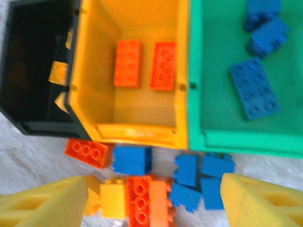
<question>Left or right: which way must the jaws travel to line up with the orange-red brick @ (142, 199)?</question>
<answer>left</answer>
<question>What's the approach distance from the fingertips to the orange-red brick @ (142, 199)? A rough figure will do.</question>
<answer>8 centimetres</answer>
